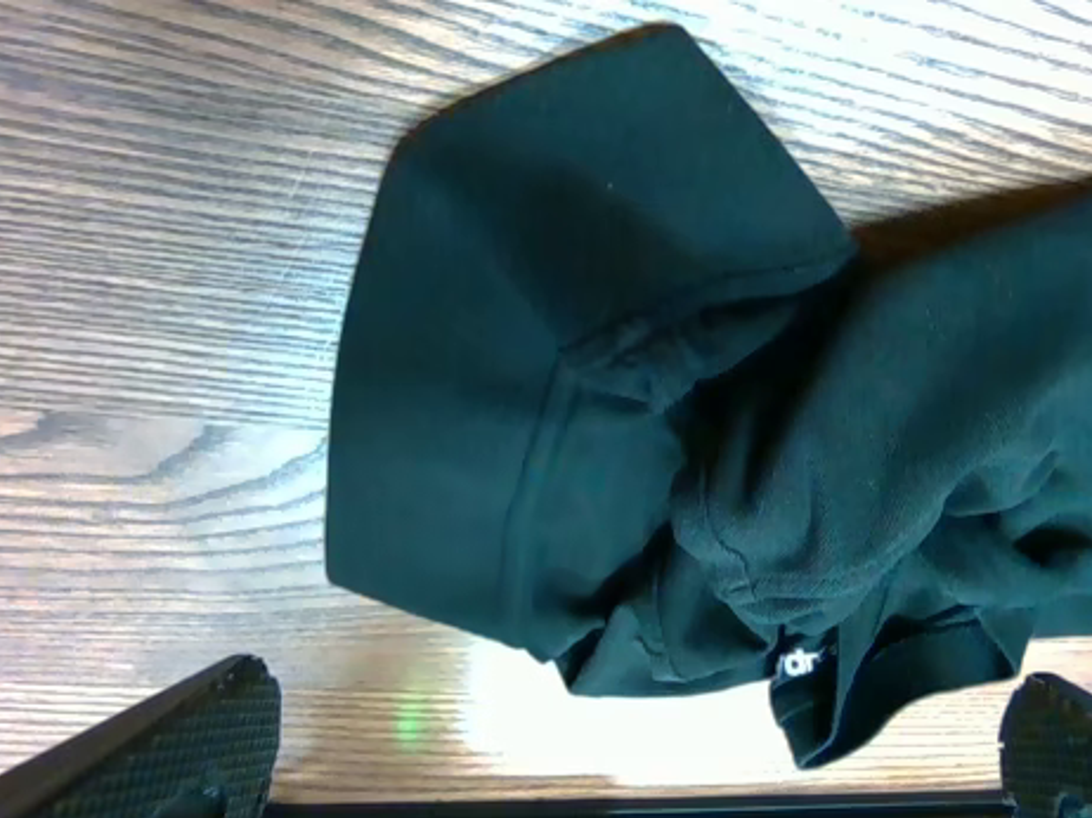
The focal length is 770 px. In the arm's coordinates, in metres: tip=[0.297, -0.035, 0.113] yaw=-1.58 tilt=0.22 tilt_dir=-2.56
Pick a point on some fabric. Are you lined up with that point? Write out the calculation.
Fabric: at (729, 459)
Where the gripper would land: (584, 293)
Offset right in the image ≈ 0.029 m
Offset up in the image ≈ -0.026 m
Image right, in the arm's axes = (cos(yaw), sin(yaw)) = (cos(-1.58), sin(-1.58)) = (-0.009, -1.000)
Image up, in the arm's axes = (-sin(yaw), cos(yaw)) = (1.000, -0.009)
Move = offset right · image right + offset up · image up = 0.029 · (-0.009, -1.000) + (-0.026) · (1.000, -0.009) = (-0.026, -0.029) m
Target = tip + move = (0.297, -0.035) + (-0.026, -0.029) = (0.271, -0.064) m
Length of the move = √((-0.026)² + (-0.029)²) = 0.039 m
Lined up (within 0.02 m)? 0.039 ≥ 0.02, so no
